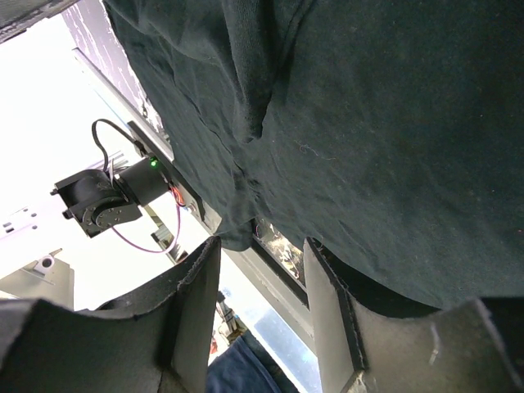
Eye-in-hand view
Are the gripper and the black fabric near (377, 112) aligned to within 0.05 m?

No.

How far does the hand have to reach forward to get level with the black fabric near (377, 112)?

The black fabric near (377, 112): 0.031 m.

